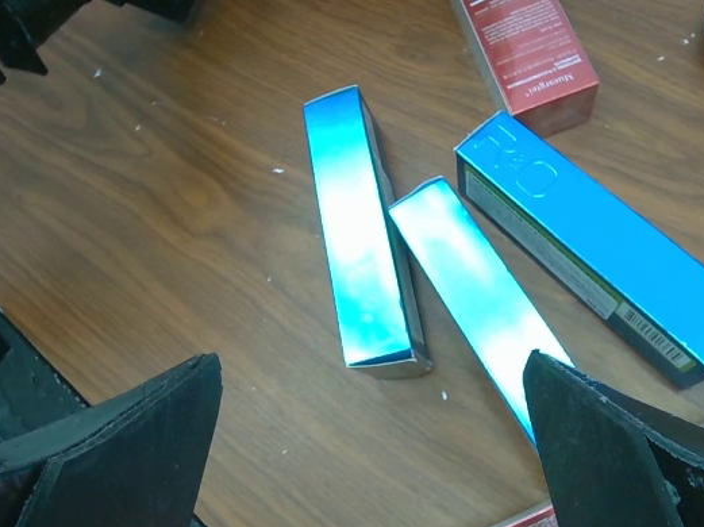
How far is the blue carton at [660, 299] laterally from where the fingertips are? A rough figure will do. Use a full sentence.
The left-right offset of the blue carton at [660, 299] with respect to the end effector is 6 inches to the right.
Advance the TCP 1.6 inches along its approach direction: would it remain short of the blue carton at [660, 299]? (Y/N)
Y
